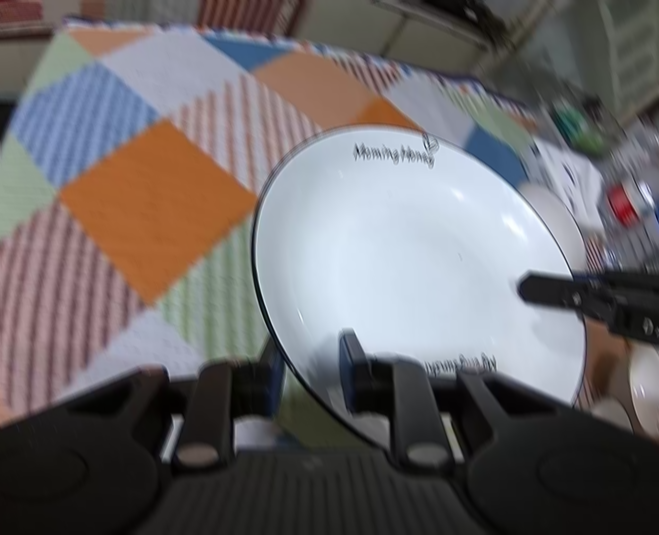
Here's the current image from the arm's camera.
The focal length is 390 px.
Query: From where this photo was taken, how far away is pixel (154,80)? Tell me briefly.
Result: The depth is 33.9 centimeters.
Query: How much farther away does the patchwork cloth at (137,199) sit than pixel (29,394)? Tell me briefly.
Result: 9.2 centimeters farther.
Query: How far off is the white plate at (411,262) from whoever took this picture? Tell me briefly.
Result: Estimated at 20.2 centimeters.
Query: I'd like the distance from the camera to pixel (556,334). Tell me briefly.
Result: It's about 19.2 centimeters away.
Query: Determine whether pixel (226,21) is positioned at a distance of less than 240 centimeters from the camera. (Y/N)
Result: Y
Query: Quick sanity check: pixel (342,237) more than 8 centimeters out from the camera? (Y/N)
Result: Y
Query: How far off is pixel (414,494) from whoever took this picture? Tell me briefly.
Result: 5.2 centimeters or so.
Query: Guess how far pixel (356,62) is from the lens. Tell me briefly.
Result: Maybe 48.5 centimeters.
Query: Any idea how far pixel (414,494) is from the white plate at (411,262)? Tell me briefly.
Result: Close to 15.7 centimeters.
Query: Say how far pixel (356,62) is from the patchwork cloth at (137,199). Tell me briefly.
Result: 36.0 centimeters or so.
